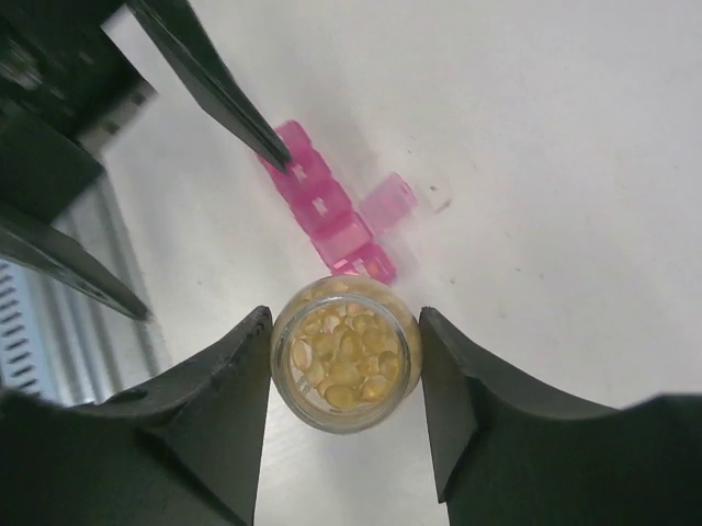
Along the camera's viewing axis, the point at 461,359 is 0.096 m out.
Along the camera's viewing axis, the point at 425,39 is 0.350 m out.
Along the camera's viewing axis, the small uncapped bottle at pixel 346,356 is 0.128 m out.
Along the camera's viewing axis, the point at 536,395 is 0.074 m out.
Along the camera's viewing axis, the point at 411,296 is 0.309 m out.
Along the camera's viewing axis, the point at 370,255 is 0.294 m out.
